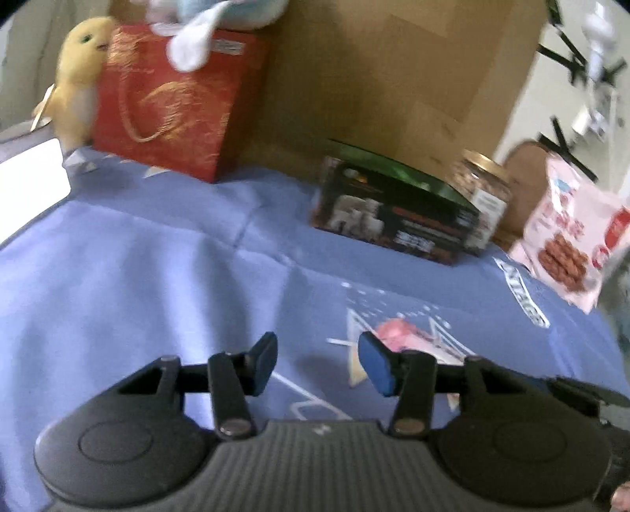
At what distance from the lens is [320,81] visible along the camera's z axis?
370 millimetres

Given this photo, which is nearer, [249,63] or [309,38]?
[249,63]

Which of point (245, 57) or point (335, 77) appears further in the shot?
point (335, 77)

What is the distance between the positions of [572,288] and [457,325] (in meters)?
0.37

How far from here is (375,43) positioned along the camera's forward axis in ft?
1.07

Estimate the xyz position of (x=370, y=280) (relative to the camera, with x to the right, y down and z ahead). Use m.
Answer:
(0.045, 0.009, 0.274)

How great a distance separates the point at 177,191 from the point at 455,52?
437 mm

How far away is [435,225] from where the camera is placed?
32.7 centimetres

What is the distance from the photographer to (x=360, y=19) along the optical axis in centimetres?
30.4

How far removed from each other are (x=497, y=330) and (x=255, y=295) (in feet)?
0.83

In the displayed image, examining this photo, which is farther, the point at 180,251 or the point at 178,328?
the point at 180,251

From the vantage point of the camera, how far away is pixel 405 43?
0.32 metres

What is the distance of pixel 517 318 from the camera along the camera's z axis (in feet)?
1.00

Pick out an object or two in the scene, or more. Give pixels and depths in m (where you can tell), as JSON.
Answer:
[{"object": "pink biscuit bag", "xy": [571, 236], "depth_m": 0.371}, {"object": "yellow plush chick", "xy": [79, 78]}, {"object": "large cardboard box", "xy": [393, 71], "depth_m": 0.354}, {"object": "cloth", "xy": [138, 275], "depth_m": 0.186}, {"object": "red gift bag", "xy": [169, 102], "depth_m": 0.272}, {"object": "dark flat snack box", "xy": [397, 214], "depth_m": 0.318}]

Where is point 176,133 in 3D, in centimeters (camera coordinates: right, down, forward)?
(-17.6, -16.6, 29.7)

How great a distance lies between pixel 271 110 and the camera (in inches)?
15.56

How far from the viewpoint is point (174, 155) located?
31.3 cm
